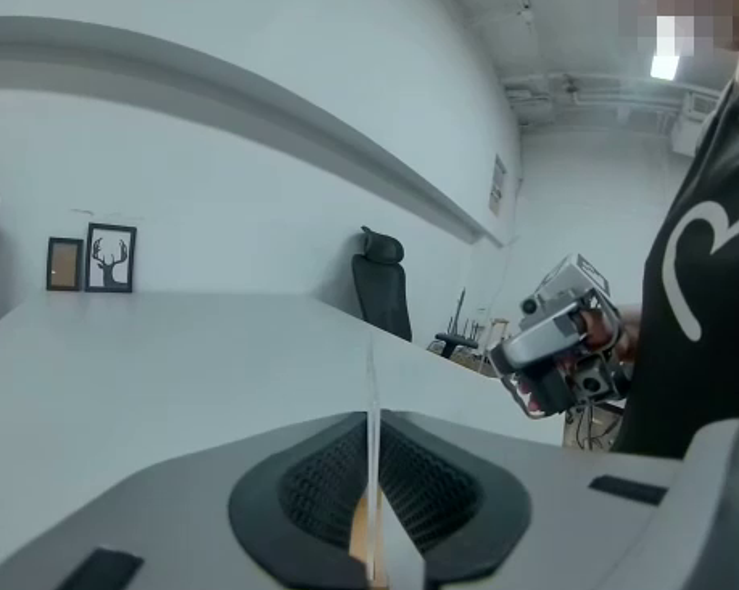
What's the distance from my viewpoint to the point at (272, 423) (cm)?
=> That's 27.0 cm.
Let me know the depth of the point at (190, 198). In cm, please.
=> That's 63.7 cm.
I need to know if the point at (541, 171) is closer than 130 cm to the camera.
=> no
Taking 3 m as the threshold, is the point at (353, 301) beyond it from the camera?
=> no
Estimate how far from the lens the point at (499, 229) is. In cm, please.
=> Looks like 219.4 cm.
